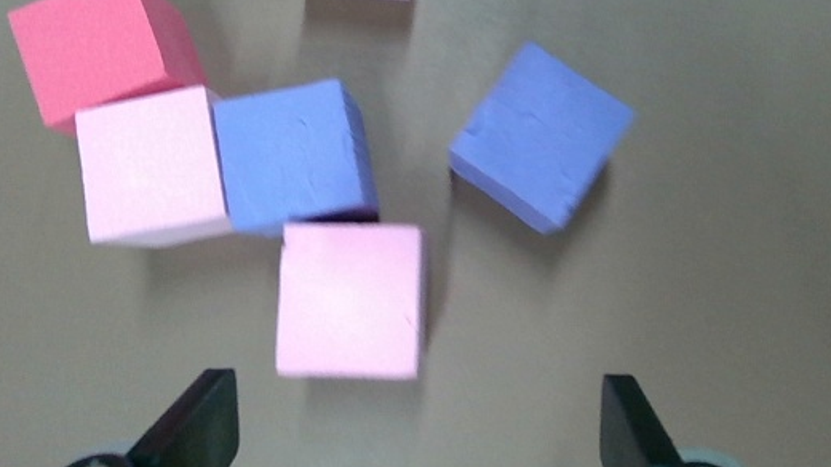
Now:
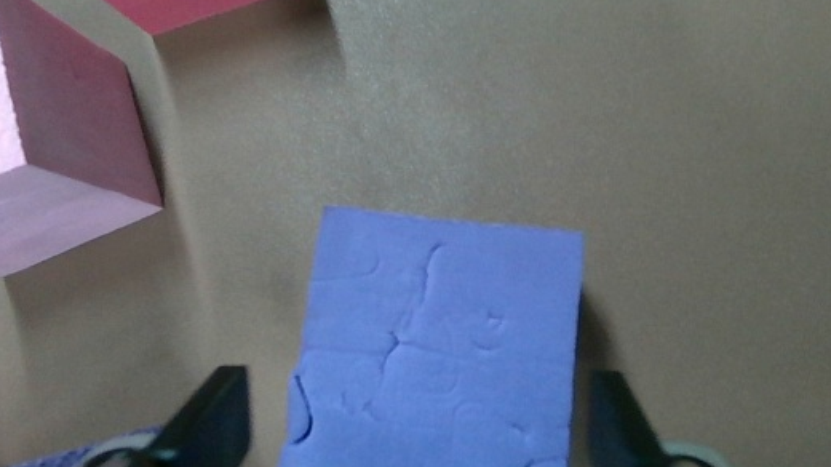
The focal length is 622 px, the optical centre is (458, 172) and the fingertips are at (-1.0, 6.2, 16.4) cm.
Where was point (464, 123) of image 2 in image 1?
[593, 40]
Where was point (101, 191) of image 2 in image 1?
out of view
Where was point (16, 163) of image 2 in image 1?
out of view
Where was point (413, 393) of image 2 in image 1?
[529, 139]
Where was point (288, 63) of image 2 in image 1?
out of view
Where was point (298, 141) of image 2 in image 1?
[498, 2]
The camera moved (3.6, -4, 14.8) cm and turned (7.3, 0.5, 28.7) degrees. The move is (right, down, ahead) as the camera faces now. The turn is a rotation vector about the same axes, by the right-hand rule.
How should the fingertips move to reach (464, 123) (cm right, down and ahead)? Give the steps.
In image 1: (593, 40)
Lens distortion: small
Without the rotation = (593, 40) rotated by (-7.3, -0.5, -28.7) degrees = (526, 72)
Parallax in x = 526 - 464 = 62 px
Pixels from centre = 526 - 458 = 68 px
Depth = (focal length * move right - pixels from centre * move ahead) / parallax = (622 * 3.6 - 68 * 14.8) / 62 = (2239.2 - 1006.4) / 62 = 1232.8 / 62 = 19.9 cm
Right of the camera = (x - centre x) * depth / focal length = (464 - 458) * 19.9 / 622 = 0.2 cm
Down from the camera = (y - centre y) * depth / focal length = (123 - 172) * 19.9 / 622 = -1.6 cm
Offset = (right, down, depth) - fingertips = (0.2, -1.6, 19.9) - (-1.0, 6.2, 16.4) = (1.2, -7.8, 3.5) cm
Between the fingers? no
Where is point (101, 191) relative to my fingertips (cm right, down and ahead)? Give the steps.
In image 1: out of view, so can't triangulate
Depth by eye ≈ 17.5 cm
Right of the camera ≈ -10.2 cm
Down from the camera ≈ 0.5 cm
Offset = (right, down, depth) - fingertips = (-10.2, 0.5, 17.5) - (-1.0, 6.2, 16.4) = (-9.2, -5.7, 1.1) cm
Between the fingers? no
